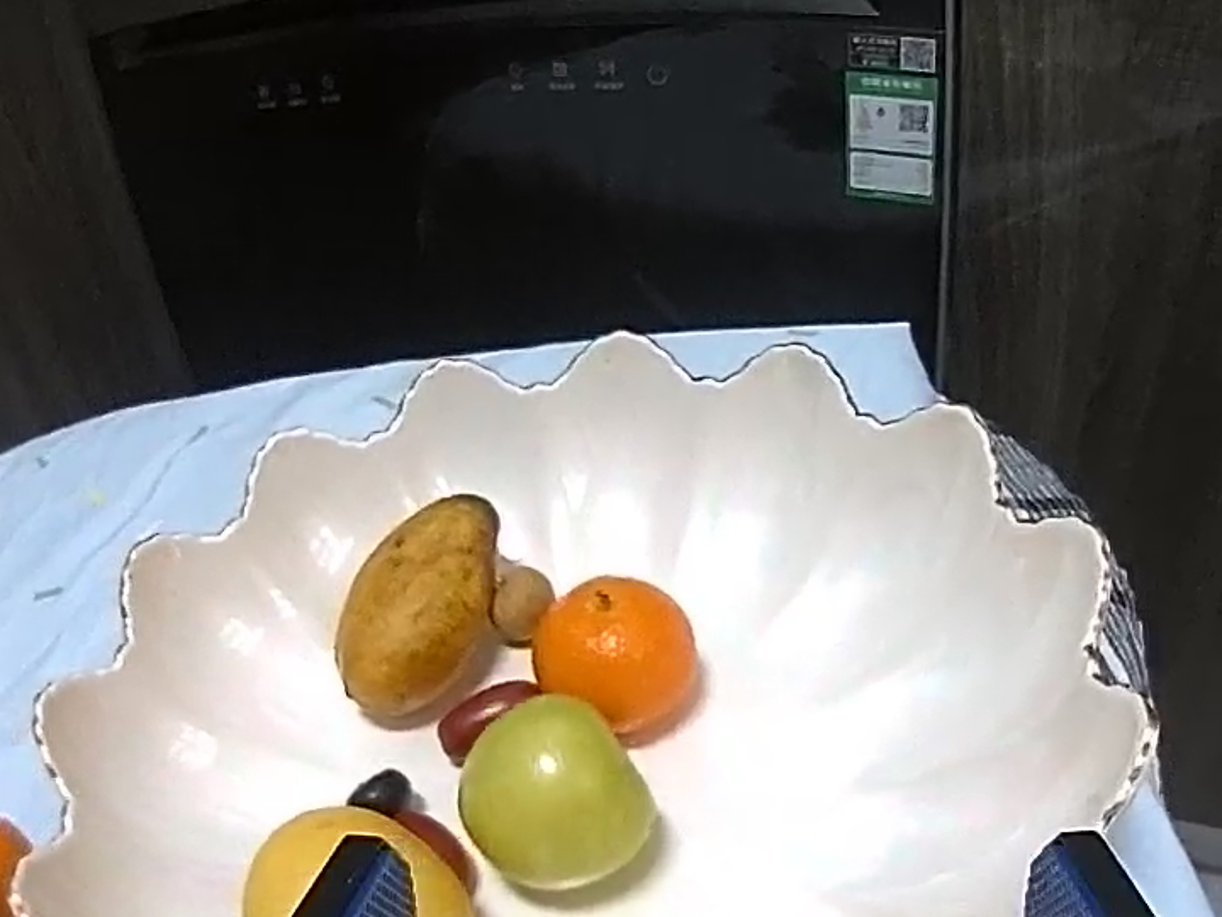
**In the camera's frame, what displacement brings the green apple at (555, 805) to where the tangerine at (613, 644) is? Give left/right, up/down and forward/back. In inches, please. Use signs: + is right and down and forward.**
0.4, -1.4, 1.7

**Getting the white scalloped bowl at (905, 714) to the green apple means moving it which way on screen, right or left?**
left

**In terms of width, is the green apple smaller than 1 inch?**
no

